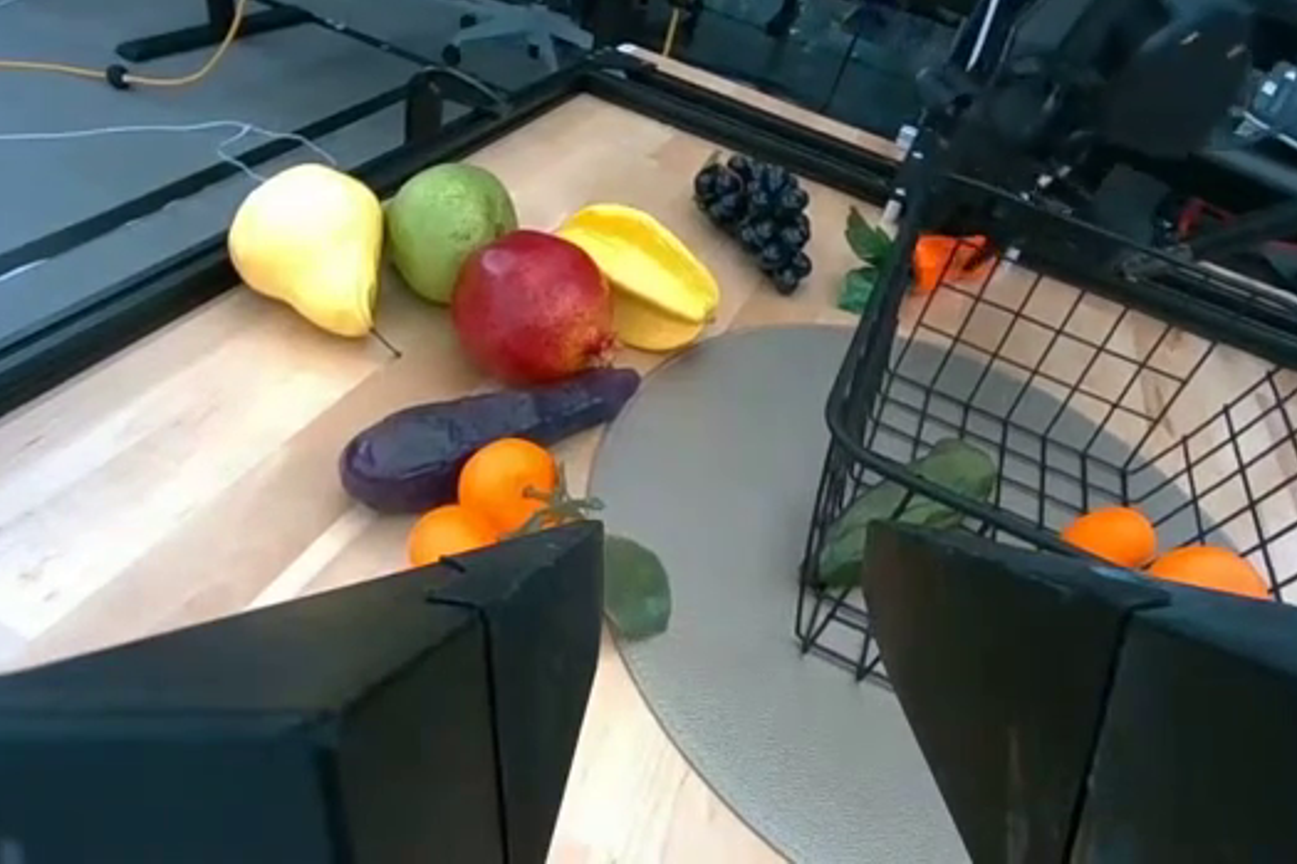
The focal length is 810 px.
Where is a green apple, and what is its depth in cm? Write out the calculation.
Location: (451, 209)
Opposite edges: (398, 271), (492, 176)
Span in pixels = sqrt((492 - 398)^2 + (271 - 176)^2) = 134 px
Real span ≈ 8.0 cm
Depth = focal length * real span / span in pixels = 810 * 8.0 / 134 = 48.4 cm
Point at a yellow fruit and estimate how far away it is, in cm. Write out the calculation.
Location: (662, 280)
Opposite edges: (582, 211), (693, 338)
Span in pixels = sqrt((693 - 582)^2 + (338 - 211)^2) = 169 px
Real span ≈ 10.3 cm
Depth = focal length * real span / span in pixels = 810 * 10.3 / 169 = 49.4 cm
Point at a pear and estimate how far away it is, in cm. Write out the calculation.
Location: (308, 219)
Opposite edges: (243, 206), (378, 273)
Span in pixels = sqrt((378 - 243)^2 + (273 - 206)^2) = 151 px
Real span ≈ 7.9 cm
Depth = focal length * real span / span in pixels = 810 * 7.9 / 151 = 42.4 cm
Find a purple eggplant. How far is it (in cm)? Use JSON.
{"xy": [402, 459], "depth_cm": 35.9}
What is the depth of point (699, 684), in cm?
34.0
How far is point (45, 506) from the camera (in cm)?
33.0
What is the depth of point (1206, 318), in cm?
73.2
